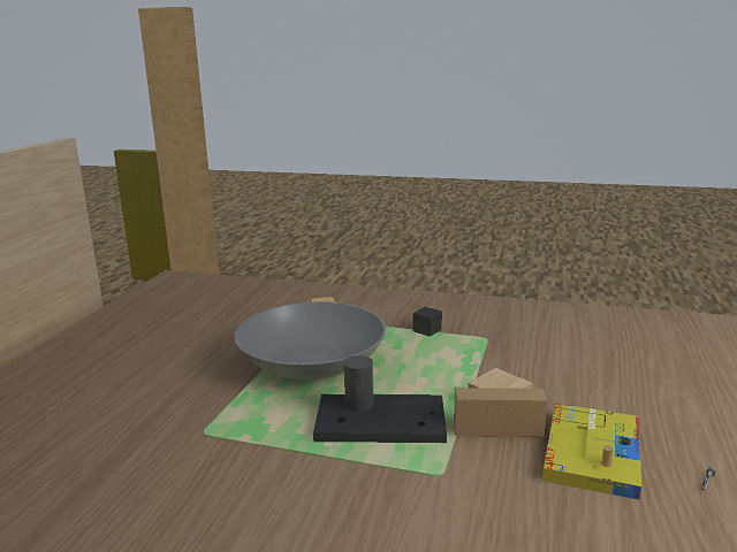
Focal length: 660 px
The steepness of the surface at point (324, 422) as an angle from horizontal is 0 deg.
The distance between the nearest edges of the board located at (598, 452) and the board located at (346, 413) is 3.6 in.
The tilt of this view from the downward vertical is 70 deg.
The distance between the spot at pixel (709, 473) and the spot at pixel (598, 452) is 3.7 in.
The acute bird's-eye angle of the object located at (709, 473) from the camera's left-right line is 52 deg.
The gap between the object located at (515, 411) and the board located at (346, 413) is 0.4 in.
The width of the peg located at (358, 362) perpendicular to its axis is 1.2 in.
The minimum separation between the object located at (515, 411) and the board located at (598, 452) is 0.2 in.
